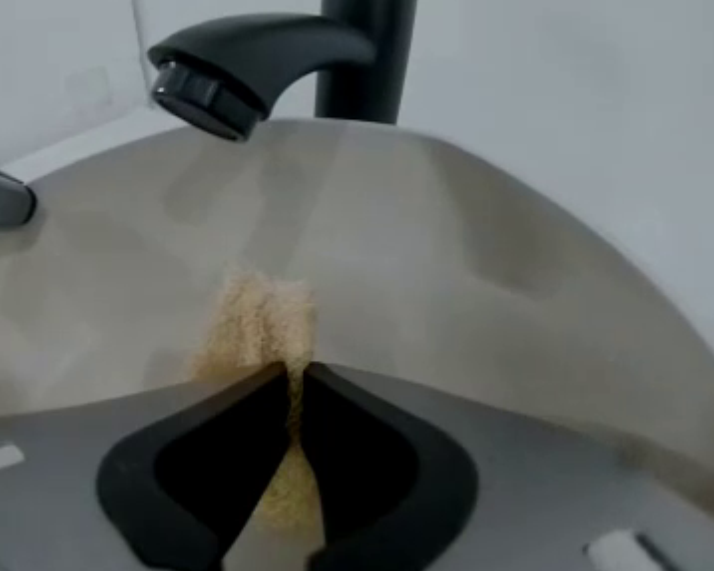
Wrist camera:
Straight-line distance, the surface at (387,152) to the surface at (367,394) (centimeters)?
8
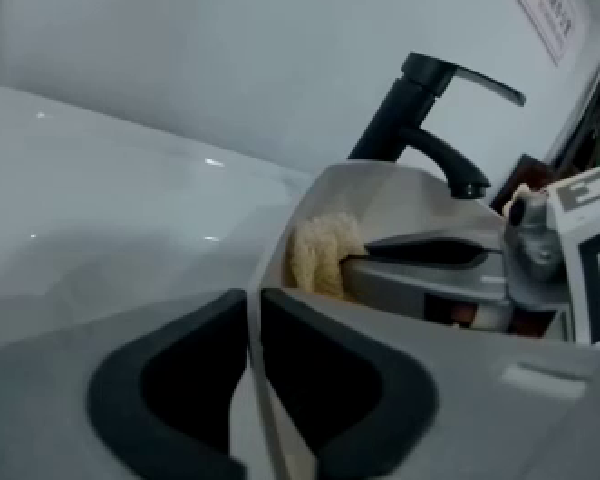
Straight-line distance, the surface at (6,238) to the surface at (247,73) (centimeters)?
24
